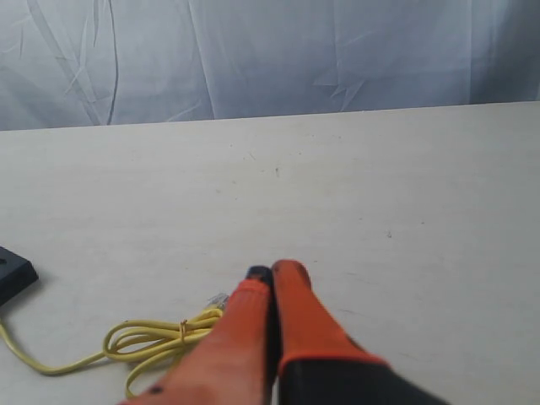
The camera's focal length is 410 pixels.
Tell me the distance from the viewpoint to the spot at <244, 351>. (Unit: mm)
Answer: The camera is 74 mm from the spot at <244, 351>.
How far from the spot at <245, 88> is the spot at <173, 300>? (Unit: mm)
Answer: I'd say 509 mm.
Tell me the distance from the camera to the spot at <410, 182>. (Unit: mm)
Answer: Close to 480 mm.
Camera distance of the spot at <245, 88>? (Unit: mm)
Answer: 788 mm from the camera.
Quick one: depth of the spot at <173, 300>? (Unit: mm)
Answer: Looks like 368 mm.
Range to the spot at <364, 278>? (Unit: mm)
Answer: Somewhere near 364 mm.
Please report the distance between the lens and the spot at <313, 116>. (Unit: mm)
Answer: Close to 664 mm.
The spot at <80, 331>: more than 500 mm from the lens or not? (yes/no)
Answer: no
